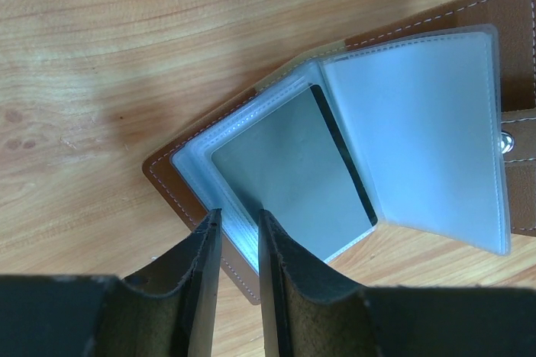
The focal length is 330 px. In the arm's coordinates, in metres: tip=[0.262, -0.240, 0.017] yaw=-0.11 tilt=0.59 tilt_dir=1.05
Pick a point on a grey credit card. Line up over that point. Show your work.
Grey credit card: pixel (284, 162)
Going straight down, the gripper lands at: (238, 215)
Error right in the image: about 0.020 m
Error up in the image: about 0.024 m
Image right, in the arm's axes = (cos(yaw), sin(yaw)) = (cos(-0.11), sin(-0.11)) = (0.994, -0.110)
Image up, in the arm's axes = (-sin(yaw), cos(yaw)) = (0.110, 0.994)
Move = error right * image right + error up * image up = 0.020 * (0.994, -0.110) + 0.024 * (0.110, 0.994) = (0.023, 0.022) m
Target = tip + move = (0.262, -0.240) + (0.023, 0.022) = (0.285, -0.218) m
Length of the move = sqrt(0.023^2 + 0.022^2) = 0.032 m
Lined up already (within 0.02 m)? 0.032 >= 0.02, so no
